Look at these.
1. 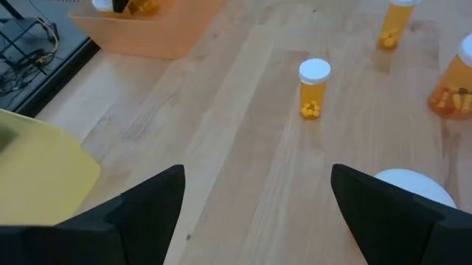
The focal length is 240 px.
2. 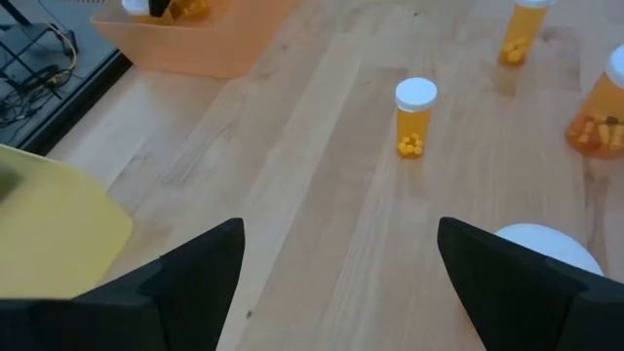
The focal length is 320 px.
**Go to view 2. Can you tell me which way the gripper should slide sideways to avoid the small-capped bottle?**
left

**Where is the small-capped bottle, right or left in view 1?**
right

